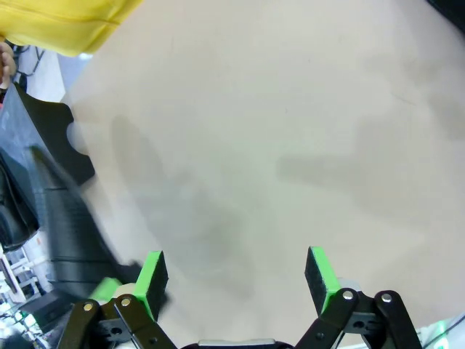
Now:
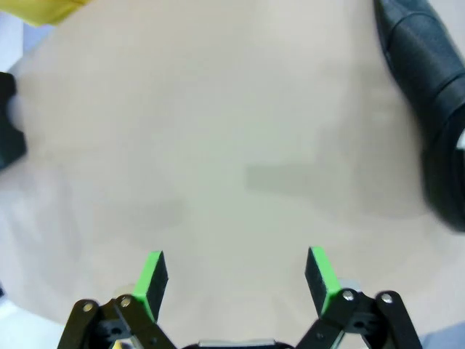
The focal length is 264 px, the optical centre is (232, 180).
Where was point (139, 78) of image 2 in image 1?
[197, 65]
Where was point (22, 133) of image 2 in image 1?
[87, 156]
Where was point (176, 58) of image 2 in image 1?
[228, 36]
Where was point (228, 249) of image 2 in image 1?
[326, 213]
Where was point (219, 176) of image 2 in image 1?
[300, 135]
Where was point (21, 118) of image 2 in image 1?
[83, 142]
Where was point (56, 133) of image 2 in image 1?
[122, 144]
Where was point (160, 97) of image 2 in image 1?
[222, 75]
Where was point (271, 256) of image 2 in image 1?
[372, 210]
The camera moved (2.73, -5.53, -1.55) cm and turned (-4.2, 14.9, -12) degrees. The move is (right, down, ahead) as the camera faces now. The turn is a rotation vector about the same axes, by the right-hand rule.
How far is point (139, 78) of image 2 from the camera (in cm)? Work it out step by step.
In image 1: (197, 65)
Lens distortion: too large to triangulate
Depth by eye ≈ 29.6 cm
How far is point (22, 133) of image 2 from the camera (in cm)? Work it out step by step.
In image 1: (87, 156)
Lens distortion: too large to triangulate
Depth by eye ≈ 36.6 cm
